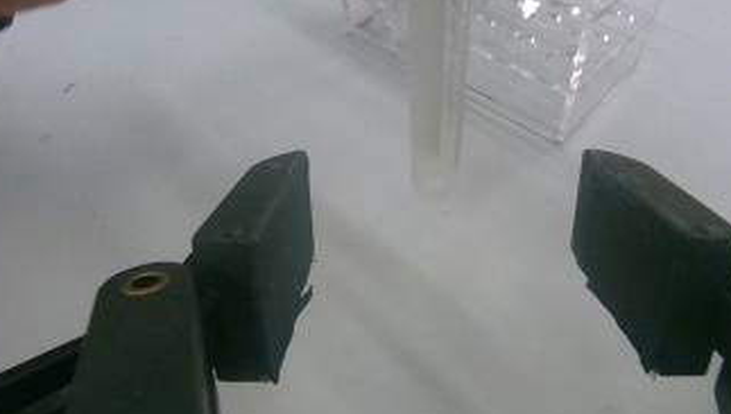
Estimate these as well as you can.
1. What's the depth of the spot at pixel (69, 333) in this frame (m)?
Looks like 0.202 m.
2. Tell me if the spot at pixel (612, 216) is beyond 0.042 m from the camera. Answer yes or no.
Yes
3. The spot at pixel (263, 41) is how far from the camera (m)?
Estimated at 0.310 m.
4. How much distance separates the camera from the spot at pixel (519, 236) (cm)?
The depth is 20.5 cm.
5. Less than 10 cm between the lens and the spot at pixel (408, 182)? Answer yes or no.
No
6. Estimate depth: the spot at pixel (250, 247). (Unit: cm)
Around 7.3 cm.
